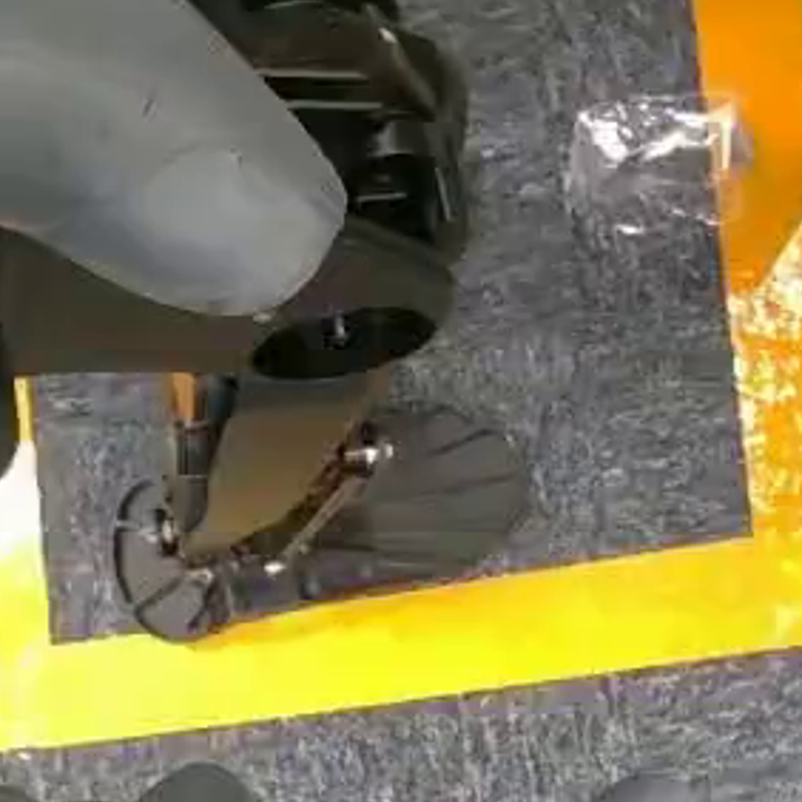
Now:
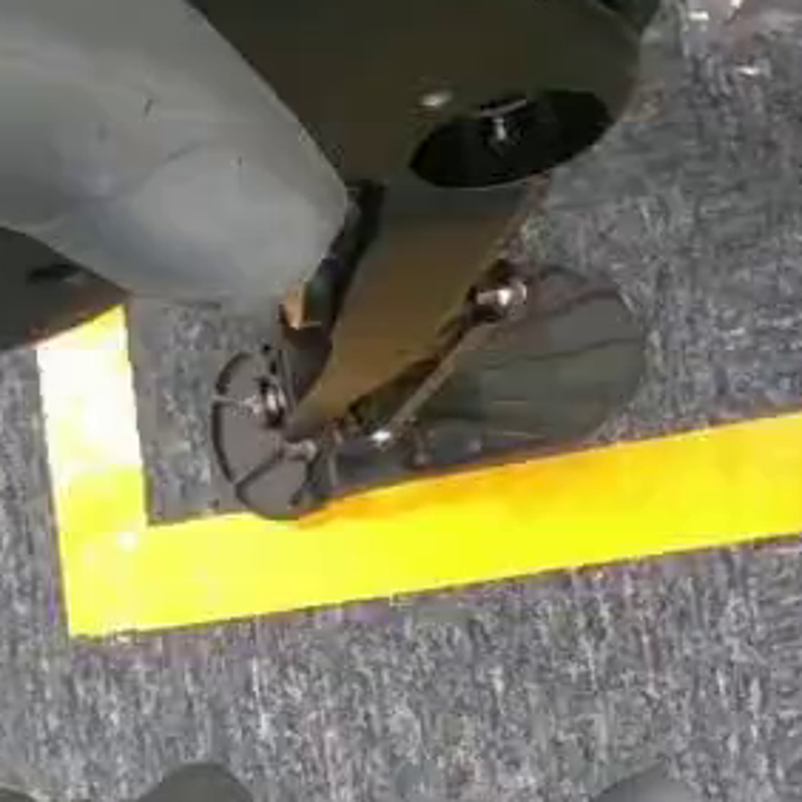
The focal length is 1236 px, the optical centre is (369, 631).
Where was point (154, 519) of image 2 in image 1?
[57, 637]
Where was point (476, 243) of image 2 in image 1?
[334, 414]
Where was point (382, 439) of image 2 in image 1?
[275, 569]
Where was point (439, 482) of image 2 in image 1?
[330, 609]
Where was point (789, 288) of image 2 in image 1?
[662, 431]
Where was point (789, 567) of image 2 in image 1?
[664, 696]
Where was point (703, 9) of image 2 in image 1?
[584, 173]
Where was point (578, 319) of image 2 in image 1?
[464, 456]
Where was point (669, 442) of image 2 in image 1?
[551, 574]
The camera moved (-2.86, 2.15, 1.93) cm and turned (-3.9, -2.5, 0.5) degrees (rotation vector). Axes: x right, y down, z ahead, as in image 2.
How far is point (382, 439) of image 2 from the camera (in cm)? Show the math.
Match in image 1: (275, 569)
Lens distortion: small
With the camera's turn undone = (275, 569) rotated by (3.9, 2.5, -0.5) degrees = (328, 485)
Parallax in x = 328 - 382 = -54 px
Pixels from centre = 328 - 369 = -41 px
Depth = (focal length · move right - pixels from centre · move ahead) / parallax = (1236 · (-2.86) - (-41) · 1.93) / (-54) = (-3534.96 - (-79.13)) / (-54) = -3455.83 / (-54) = 64.0 cm
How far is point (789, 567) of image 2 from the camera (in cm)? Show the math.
Match in image 1: (664, 696)
Lens distortion: small
With the camera's turn undone = (664, 696) rotated by (3.9, 2.5, -0.5) degrees = (721, 609)
Parallax in x = 721 - 789 = -68 px
Pixels from centre = 721 - 369 = 352 px
Depth = (focal length · move right - pixels from centre · move ahead) / parallax = (1236 · (-2.86) - 352 · 1.93) / (-68) = (-3534.96 - 679.36) / (-68) = -4214.32 / (-68) = 62.0 cm
